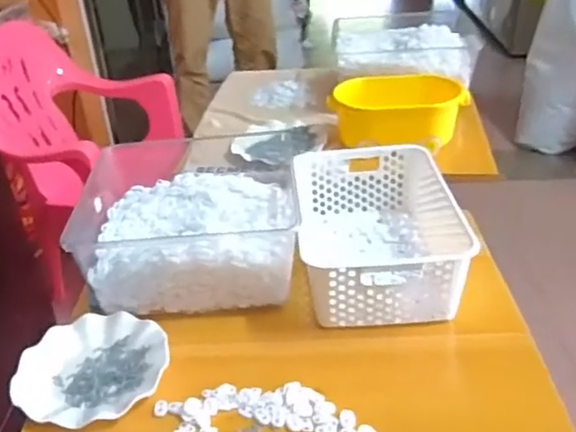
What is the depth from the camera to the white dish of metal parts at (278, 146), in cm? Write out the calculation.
Edge pixels: (230, 153), (326, 139)
Real size across the view ≈ 19.4 cm
Size in pixels = √((326 - 230)² + (153 - 139)²) = 97 px
Focal length ≈ 620 px
Distance from the camera = focal length · real size / size in pixels = 620 · 19.4 / 97 = 124.0 cm
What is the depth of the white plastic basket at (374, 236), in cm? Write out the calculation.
Edge pixels: (297, 243), (479, 243)
Real size across the view ≈ 25.8 cm
Size in pixels = 479 - 297 = 182 px
Distance from the camera = focal length · real size / size in pixels = 620 · 25.8 / 182 = 87.9 cm
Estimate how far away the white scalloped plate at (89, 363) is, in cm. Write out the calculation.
Edge pixels: (9, 393), (170, 350)
Real size across the view ≈ 20.7 cm
Size in pixels = √((170 - 9)² + (393 - 350)²) = 167 px
Distance from the camera = focal length · real size / size in pixels = 620 · 20.7 / 167 = 76.9 cm
